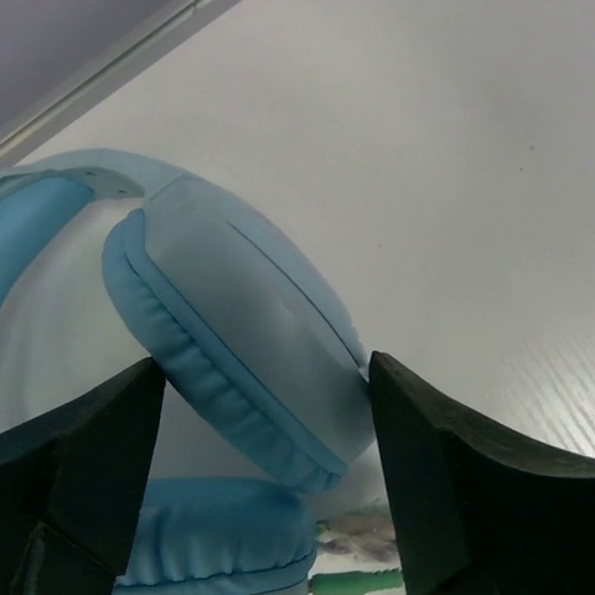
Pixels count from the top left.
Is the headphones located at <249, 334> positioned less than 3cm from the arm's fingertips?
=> Yes.
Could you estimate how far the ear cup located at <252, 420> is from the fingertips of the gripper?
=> My estimate: 0.020m.
